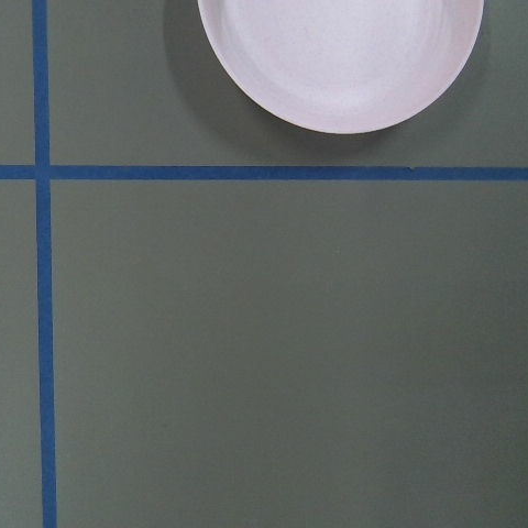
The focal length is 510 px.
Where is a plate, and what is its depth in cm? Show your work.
Position in the image: (338, 66)
Endpoints: (223, 67), (463, 67)
Size in pixels = 463 - 223 = 240 px
Real size ≈ 16.5 cm
Depth = focal length · real size / size in pixels = 510 · 16.5 / 240 = 35.1 cm
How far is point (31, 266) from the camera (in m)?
0.36
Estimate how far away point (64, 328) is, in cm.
36.5
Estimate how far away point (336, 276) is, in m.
0.38
